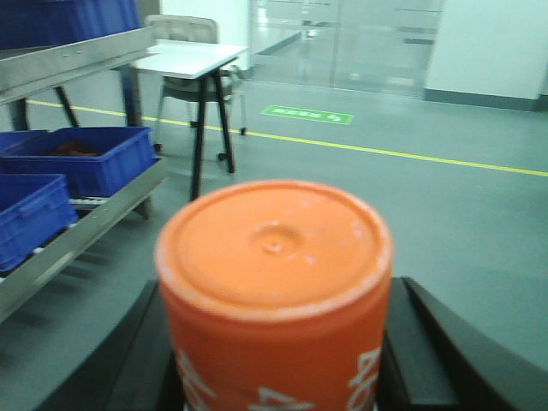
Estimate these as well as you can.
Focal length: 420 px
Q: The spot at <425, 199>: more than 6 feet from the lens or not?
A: Yes
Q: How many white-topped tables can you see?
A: One
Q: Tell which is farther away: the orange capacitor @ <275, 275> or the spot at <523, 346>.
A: The spot at <523, 346>
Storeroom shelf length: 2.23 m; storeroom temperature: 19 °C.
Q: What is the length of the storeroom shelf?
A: The storeroom shelf is 2.23 m long.
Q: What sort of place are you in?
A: An indoor industrial workspace
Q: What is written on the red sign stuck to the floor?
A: The floor sign is green, not red.
